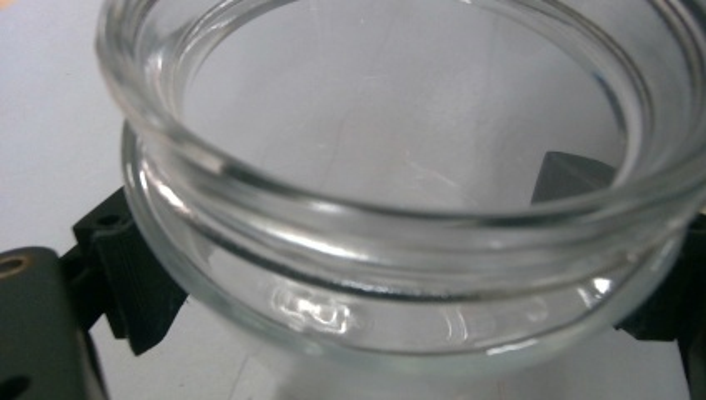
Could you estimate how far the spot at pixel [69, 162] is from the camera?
214 mm

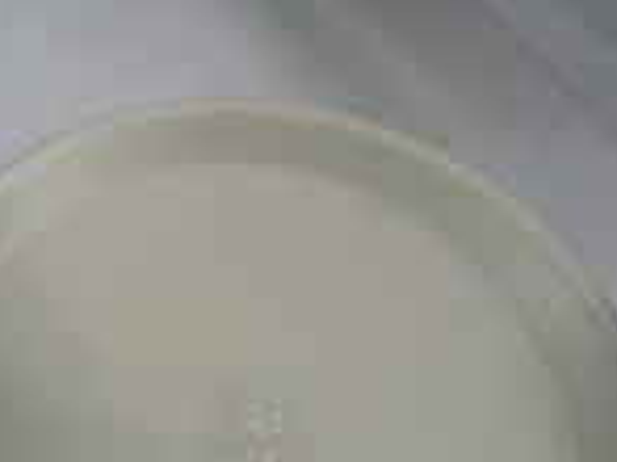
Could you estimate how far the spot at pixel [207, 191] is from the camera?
102 mm

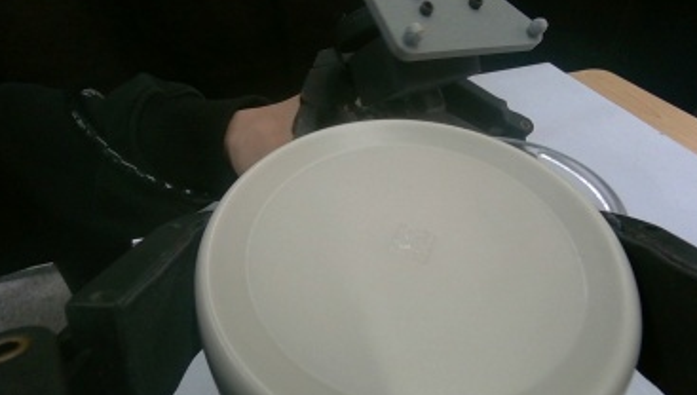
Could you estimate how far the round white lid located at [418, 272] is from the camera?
73 mm

